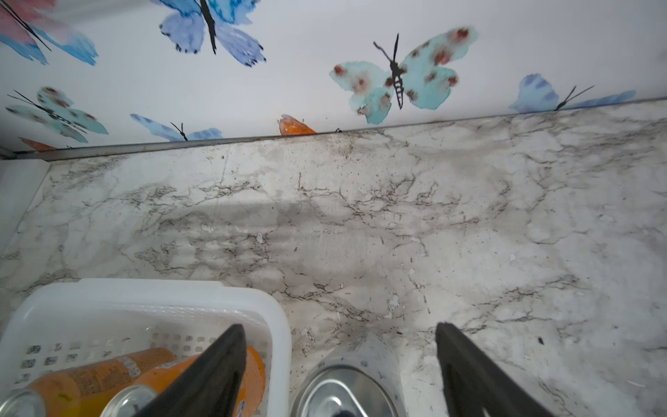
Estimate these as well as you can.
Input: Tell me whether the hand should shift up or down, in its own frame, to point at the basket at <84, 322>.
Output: down
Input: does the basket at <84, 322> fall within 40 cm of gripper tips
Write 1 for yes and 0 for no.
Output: 1
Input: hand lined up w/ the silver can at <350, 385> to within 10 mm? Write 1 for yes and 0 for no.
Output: 0
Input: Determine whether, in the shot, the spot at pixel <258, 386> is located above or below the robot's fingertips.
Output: below
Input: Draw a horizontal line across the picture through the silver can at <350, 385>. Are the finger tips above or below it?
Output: above
